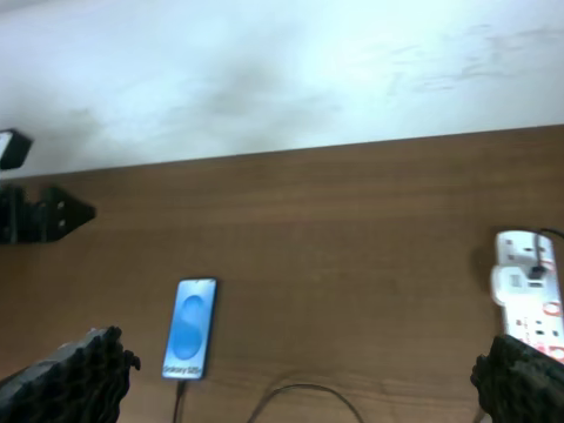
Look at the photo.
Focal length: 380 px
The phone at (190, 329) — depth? 0.627m
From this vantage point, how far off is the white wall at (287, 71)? 0.554m
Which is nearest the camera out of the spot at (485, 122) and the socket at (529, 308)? The socket at (529, 308)
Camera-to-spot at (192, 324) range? 0.630m
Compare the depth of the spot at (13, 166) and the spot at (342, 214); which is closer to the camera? The spot at (13, 166)
